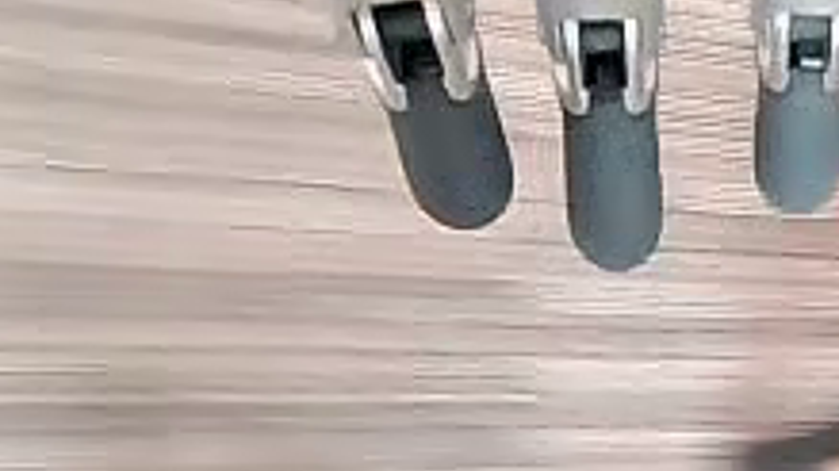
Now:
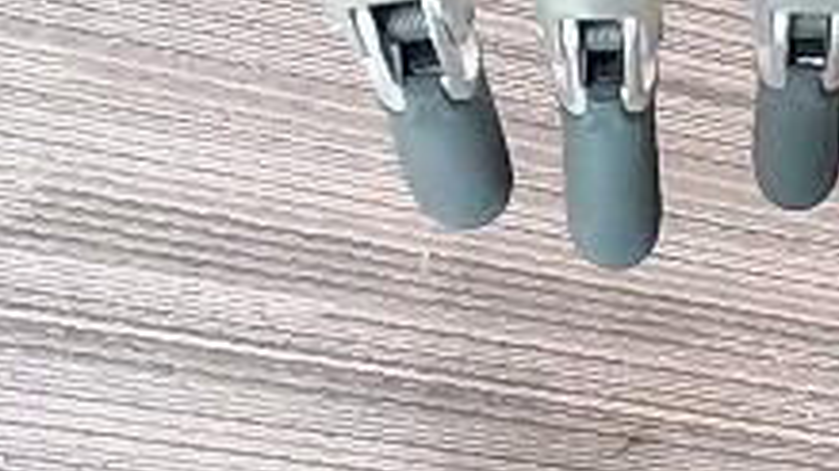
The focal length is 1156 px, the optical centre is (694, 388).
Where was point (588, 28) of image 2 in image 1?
on the gripper
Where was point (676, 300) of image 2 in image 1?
[287, 274]
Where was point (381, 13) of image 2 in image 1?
on the gripper
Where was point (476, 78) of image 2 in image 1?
on the gripper
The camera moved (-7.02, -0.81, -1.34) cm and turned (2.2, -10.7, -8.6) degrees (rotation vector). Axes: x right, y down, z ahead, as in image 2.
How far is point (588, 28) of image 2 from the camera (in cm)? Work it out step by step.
Same point in image 1: it moves with the camera, so can't triangulate
Depth by eye ≈ 15.3 cm
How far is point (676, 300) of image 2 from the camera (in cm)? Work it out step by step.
Same point in image 1: (287, 274)
Lens distortion: small
With the camera's turn undone = (287, 274) rotated by (-2.2, 10.7, 8.6) degrees = (534, 282)
Parallax in x = 534 - 676 = -142 px
Pixels from centre = 534 - 694 = -160 px
Depth = (focal length · move right - pixels from centre · move ahead) / parallax = (1156 · (-7.02) - (-160) · (-1.34)) / (-142) = (-8115.12 - 214.4) / (-142) = -8329.52 / (-142) = 58.7 cm
